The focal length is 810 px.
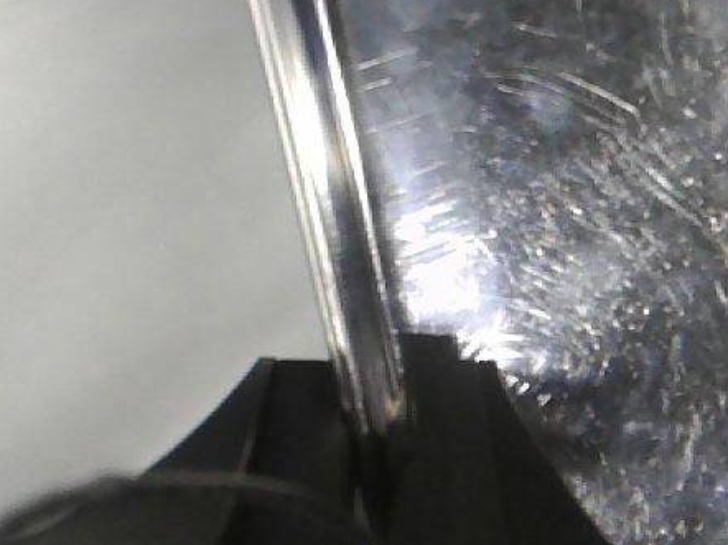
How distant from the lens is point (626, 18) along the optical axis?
0.13 metres

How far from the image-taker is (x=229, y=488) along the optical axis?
0.08m

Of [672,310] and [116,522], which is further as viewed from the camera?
[672,310]

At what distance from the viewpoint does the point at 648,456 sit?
0.15m

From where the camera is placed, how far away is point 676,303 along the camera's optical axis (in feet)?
0.47

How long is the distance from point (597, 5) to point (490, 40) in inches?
0.69

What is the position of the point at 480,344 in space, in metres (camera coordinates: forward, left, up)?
(0.136, -0.019, -0.012)

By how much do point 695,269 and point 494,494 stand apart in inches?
3.06

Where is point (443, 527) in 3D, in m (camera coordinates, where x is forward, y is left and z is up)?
(0.081, -0.008, -0.025)

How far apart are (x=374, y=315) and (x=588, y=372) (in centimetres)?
4.5

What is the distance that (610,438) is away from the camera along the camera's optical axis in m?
0.15

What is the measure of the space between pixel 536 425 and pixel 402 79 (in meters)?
0.06

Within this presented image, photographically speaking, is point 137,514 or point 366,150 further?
point 366,150

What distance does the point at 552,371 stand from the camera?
0.14 meters

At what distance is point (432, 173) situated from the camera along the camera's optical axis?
0.13 meters

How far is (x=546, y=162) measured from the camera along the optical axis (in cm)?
13.8

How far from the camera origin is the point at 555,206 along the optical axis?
0.14m

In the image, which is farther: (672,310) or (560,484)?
(672,310)

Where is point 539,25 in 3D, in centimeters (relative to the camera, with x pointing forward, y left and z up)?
(13.1, -2.8, 4.0)

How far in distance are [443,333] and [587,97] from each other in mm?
46
